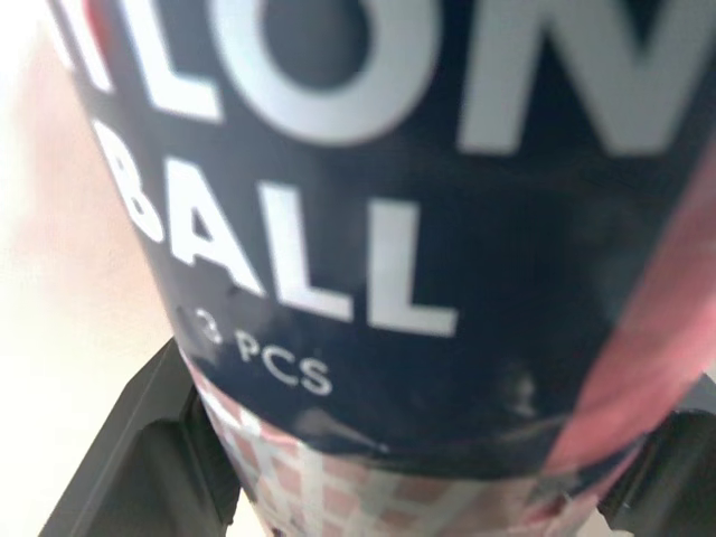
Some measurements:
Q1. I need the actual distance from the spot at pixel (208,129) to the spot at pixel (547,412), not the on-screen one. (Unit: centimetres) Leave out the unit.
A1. 4.6

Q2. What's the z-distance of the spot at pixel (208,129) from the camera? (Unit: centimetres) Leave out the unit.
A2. 3.9

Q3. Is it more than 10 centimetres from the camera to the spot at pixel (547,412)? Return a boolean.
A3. false

